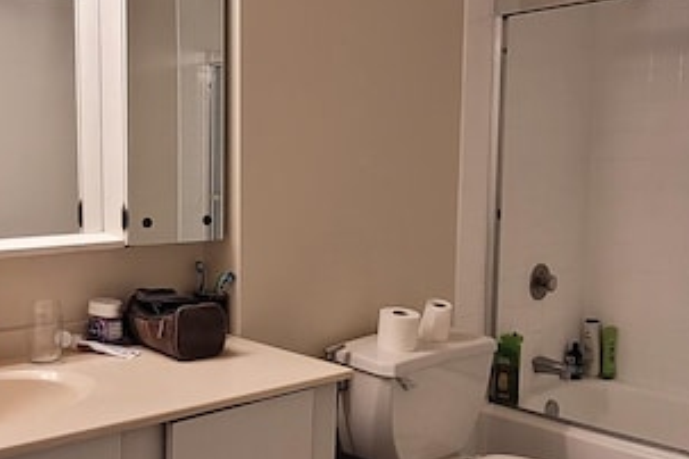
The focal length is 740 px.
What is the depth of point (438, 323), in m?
1.992
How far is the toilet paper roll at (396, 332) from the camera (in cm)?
190.5
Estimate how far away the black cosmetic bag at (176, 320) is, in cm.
160.1
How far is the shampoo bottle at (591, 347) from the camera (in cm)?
289.8
